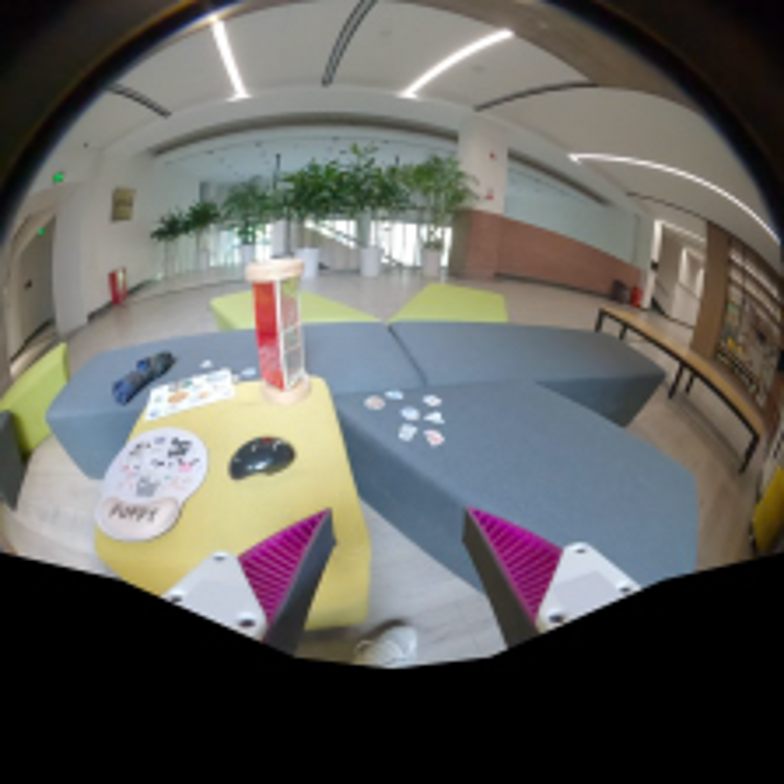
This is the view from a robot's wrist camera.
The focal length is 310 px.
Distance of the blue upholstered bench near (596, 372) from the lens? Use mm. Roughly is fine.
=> Depth: 889 mm.
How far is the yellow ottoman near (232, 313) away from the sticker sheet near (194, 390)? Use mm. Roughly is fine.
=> roughly 729 mm
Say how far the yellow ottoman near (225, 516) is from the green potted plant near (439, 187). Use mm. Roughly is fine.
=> My estimate is 4462 mm.
